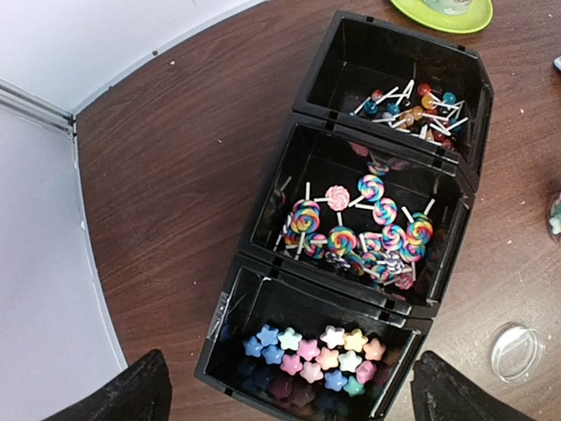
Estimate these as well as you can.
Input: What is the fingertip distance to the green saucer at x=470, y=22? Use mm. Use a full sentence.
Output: From the fingertips, the distance to the green saucer at x=470, y=22 comes to 428 mm.
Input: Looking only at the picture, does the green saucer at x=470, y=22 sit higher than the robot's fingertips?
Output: Yes.
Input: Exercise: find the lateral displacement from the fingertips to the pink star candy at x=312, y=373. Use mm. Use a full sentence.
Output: The TCP must translate sideways to align with the pink star candy at x=312, y=373, by 22 mm right.
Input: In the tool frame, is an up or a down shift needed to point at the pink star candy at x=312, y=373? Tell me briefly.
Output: Go down.
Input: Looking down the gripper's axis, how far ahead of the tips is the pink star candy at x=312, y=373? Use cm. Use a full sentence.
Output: The fingertips would draw even with the pink star candy at x=312, y=373 after a forward move of 11.7 cm.
